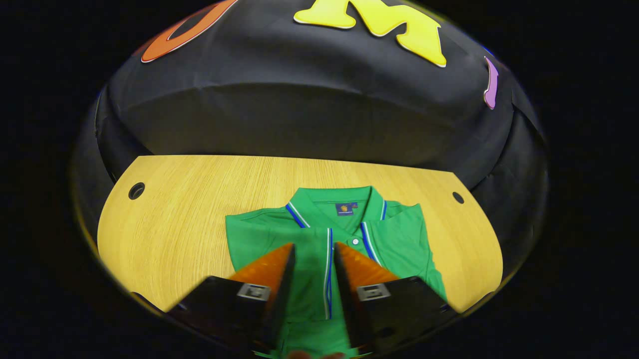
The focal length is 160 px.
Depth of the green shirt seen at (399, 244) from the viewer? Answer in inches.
It's about 7.6in away.

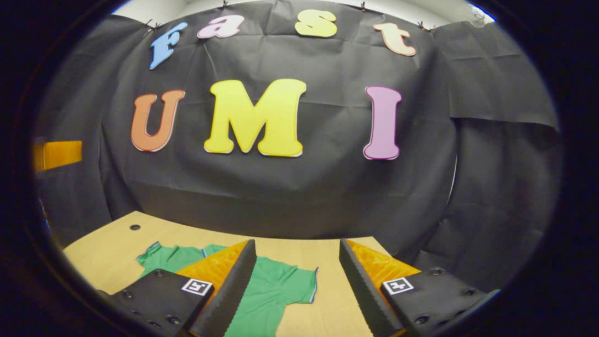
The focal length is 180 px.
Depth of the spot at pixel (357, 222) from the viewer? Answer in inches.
It's about 25.4in away.

